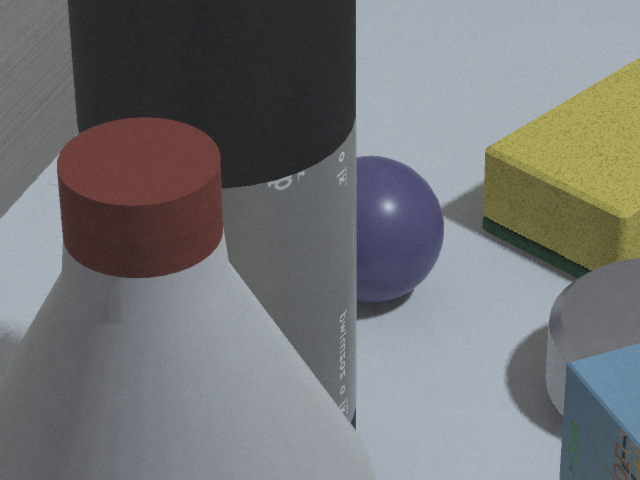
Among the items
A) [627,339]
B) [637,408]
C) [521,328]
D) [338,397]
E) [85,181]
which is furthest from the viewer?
[521,328]

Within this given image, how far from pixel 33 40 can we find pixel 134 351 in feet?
2.684

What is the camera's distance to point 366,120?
1.038 m

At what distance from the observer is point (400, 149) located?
1.018m

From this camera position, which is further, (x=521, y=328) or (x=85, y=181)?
(x=521, y=328)

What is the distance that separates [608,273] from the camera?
0.880 metres

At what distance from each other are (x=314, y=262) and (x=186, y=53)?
91 millimetres

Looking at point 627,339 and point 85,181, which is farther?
point 627,339

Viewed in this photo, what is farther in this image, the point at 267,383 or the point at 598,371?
the point at 598,371

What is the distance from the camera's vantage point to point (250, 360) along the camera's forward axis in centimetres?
44.7

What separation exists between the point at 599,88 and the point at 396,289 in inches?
5.57

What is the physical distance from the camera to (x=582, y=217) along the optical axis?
920 millimetres

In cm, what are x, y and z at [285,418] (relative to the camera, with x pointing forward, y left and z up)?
(45.2, 0.7, -3.4)

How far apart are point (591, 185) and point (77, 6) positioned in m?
0.285

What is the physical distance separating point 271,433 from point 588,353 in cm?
40.5

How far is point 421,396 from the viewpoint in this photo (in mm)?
877

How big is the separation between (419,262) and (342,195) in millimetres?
163

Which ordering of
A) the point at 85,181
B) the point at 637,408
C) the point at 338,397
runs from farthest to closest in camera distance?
the point at 338,397, the point at 637,408, the point at 85,181

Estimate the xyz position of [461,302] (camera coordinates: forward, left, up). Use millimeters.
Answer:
(925, -55, -24)

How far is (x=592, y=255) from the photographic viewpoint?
3.034 feet

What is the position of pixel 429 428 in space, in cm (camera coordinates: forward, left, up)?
(86.1, -4.0, -6.9)

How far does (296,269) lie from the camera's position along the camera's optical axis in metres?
0.737

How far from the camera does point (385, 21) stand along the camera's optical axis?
1111mm
